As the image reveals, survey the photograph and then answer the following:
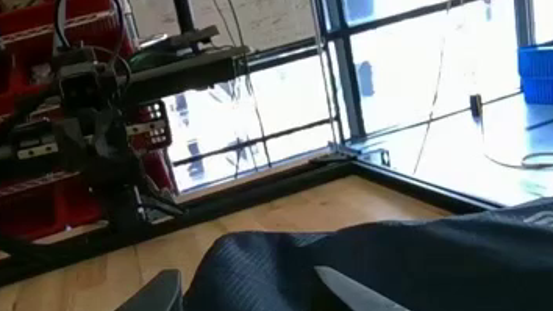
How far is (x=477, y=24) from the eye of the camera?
3.922 metres

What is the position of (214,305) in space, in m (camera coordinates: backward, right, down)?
(-0.317, -0.040, 0.097)

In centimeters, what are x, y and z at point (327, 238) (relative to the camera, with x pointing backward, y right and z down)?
(-38.4, 3.7, 6.2)

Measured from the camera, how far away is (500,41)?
4.001 meters

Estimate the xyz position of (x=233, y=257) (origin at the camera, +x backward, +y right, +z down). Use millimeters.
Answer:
(-385, -34, 78)

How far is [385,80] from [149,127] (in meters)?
3.317

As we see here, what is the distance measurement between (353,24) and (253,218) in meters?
3.146

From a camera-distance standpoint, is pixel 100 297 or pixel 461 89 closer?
pixel 100 297

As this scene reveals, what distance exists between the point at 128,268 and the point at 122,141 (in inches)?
6.94

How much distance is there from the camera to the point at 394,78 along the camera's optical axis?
149.61 inches

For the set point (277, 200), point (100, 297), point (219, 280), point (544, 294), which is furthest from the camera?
point (277, 200)

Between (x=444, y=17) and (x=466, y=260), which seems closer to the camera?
(x=466, y=260)

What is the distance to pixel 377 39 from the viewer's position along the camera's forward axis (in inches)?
146.51

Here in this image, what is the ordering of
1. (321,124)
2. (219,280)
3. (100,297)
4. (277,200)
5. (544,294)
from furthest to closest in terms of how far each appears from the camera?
(321,124)
(277,200)
(100,297)
(219,280)
(544,294)

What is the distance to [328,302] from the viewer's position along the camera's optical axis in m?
0.093

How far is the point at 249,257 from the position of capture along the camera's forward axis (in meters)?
0.387

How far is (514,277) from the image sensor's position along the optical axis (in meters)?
0.282

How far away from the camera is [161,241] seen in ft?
2.315

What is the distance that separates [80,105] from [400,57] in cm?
343.4

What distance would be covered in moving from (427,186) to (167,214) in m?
0.369

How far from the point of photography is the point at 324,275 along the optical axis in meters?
0.100

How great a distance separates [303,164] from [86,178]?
36.0 cm

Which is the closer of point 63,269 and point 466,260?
point 466,260
